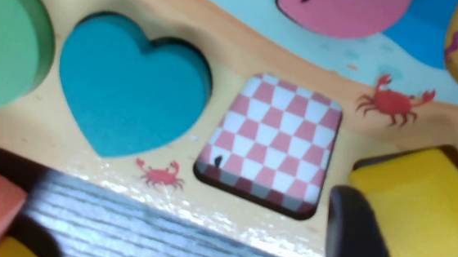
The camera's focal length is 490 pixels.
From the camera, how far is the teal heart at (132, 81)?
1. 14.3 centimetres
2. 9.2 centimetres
2.
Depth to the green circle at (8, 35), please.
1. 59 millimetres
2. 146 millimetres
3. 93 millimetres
3.
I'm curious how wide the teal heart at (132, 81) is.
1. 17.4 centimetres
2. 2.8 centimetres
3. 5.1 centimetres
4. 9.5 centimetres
2.
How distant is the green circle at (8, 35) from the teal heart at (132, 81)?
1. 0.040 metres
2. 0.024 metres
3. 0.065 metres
2.
